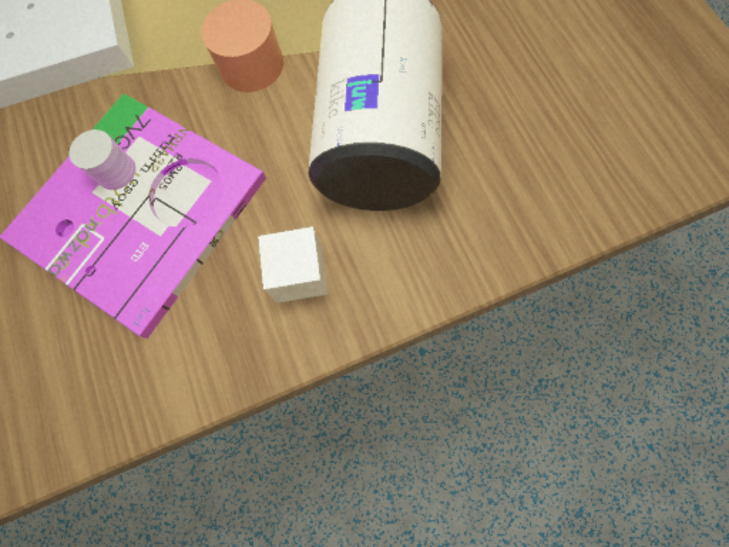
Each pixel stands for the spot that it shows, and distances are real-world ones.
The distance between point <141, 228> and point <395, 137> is 173 millimetres.
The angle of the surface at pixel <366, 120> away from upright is 86 deg.
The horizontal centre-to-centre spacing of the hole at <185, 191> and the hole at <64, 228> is 80 millimetres.
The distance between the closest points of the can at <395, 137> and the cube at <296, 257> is 23 millimetres.
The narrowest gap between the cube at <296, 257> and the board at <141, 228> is 35 millimetres.
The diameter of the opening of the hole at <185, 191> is 49 millimetres.
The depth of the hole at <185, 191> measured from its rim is 7 millimetres.
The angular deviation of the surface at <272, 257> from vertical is 90 deg.
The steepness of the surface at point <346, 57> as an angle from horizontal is 25 deg.
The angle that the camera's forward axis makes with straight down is 18 deg.
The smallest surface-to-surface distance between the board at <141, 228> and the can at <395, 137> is 42 millimetres.
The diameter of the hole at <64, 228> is 12 millimetres.
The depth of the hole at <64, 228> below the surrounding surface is 7 millimetres.
